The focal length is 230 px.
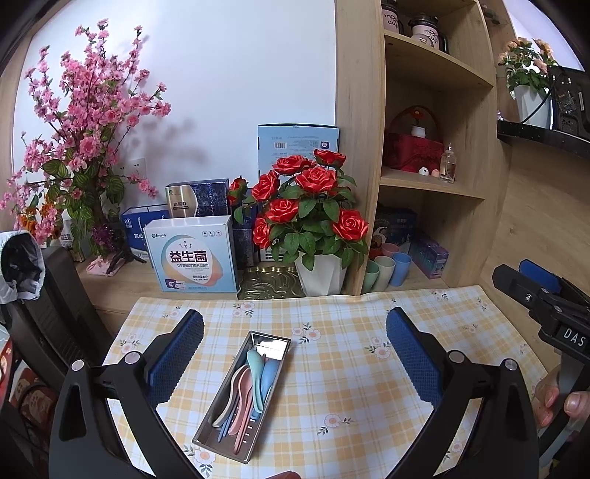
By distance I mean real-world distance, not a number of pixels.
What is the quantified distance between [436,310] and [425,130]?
2.194 ft

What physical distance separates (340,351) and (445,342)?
0.969ft

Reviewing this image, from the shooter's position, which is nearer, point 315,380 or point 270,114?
point 315,380

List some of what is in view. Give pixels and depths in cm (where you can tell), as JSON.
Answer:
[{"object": "green glass tray", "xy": [271, 283]}, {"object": "white box", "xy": [194, 254], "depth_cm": 63.0}, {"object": "long steel tray", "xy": [274, 340], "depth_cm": 46.6}, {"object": "yellow checked tablecloth", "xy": [350, 386], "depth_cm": 38.8}]

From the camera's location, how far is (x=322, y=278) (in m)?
0.606

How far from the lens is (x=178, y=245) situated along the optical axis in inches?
24.07

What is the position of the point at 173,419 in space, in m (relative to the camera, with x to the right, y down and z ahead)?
(-0.228, 0.333, 0.289)

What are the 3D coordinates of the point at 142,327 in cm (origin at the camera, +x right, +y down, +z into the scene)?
(-41.2, 22.7, 49.1)

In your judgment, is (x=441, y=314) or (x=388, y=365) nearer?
(x=388, y=365)

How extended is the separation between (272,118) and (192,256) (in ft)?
1.807

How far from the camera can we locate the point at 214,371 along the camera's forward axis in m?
0.412

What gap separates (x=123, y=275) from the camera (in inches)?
29.18

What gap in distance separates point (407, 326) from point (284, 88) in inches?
33.34

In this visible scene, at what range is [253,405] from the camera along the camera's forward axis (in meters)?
0.339

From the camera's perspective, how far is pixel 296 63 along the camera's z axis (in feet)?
2.070

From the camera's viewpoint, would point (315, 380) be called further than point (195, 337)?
Yes

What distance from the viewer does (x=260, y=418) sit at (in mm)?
294

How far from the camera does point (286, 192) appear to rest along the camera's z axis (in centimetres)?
46.4
